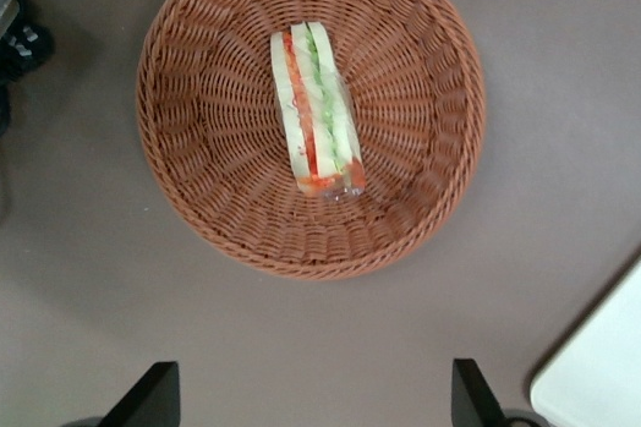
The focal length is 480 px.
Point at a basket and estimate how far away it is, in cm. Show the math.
Pixel: (195, 37)
Edge pixels: (137, 103), (485, 103)
Span in pixels = 485 − 137 = 348 px
Physical span ≈ 28.9 cm
Distance = focal length × physical span / span in pixels = 480 × 28.9 / 348 = 39.9 cm
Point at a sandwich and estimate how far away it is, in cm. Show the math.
Pixel: (316, 108)
Edge pixels: (282, 118), (349, 104)
Span in pixels = √((349 − 282)² + (118 − 104)²) = 68 px
Physical span ≈ 5.2 cm
Distance = focal length × physical span / span in pixels = 480 × 5.2 / 68 = 36.7 cm
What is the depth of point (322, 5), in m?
0.411
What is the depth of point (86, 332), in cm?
50.8
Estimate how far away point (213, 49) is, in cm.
42.2
